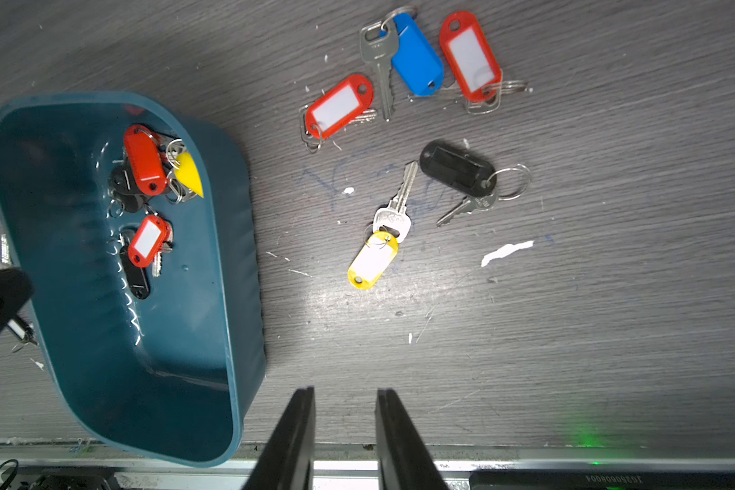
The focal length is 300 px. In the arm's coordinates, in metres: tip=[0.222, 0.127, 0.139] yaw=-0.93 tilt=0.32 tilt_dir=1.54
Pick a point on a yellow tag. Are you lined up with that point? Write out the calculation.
Yellow tag: pixel (380, 250)
Where the gripper would land: (402, 256)
Gap right in the picture ≈ -0.015 m
Gap up in the picture ≈ 0.005 m
Picture right, in the arm's axes = (cos(yaw), sin(yaw)) = (cos(-0.93), sin(-0.93)) = (0.598, -0.802)
Picture up, in the arm's axes = (-sin(yaw), cos(yaw)) = (0.802, 0.598)
Move = gap right · picture right + gap up · picture up = -0.015 · (0.598, -0.802) + 0.005 · (0.802, 0.598) = (-0.005, 0.015) m
New position = tip + move = (0.222, 0.127) + (-0.005, 0.015) = (0.217, 0.142) m
Length of the move = √((-0.005)² + 0.015²) = 0.016 m
Lined up (within 0.02 m)? 0.016 < 0.02, so yes
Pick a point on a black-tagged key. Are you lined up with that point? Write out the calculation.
Black-tagged key: pixel (448, 165)
Where the gripper would land: (402, 256)
Gap right in the picture ≈ 0.027 m
Gap up in the picture ≈ 0.061 m
Picture right, in the arm's axes = (cos(yaw), sin(yaw)) = (cos(-0.93), sin(-0.93)) = (0.598, -0.802)
Picture up, in the arm's axes = (-sin(yaw), cos(yaw)) = (0.802, 0.598)
Move = gap right · picture right + gap up · picture up = 0.027 · (0.598, -0.802) + 0.061 · (0.802, 0.598) = (0.065, 0.015) m
New position = tip + move = (0.222, 0.127) + (0.065, 0.015) = (0.287, 0.142) m
Length of the move = √(0.065² + 0.015²) = 0.067 m
Lined up (within 0.02 m)? 0.067 ≥ 0.02, so no
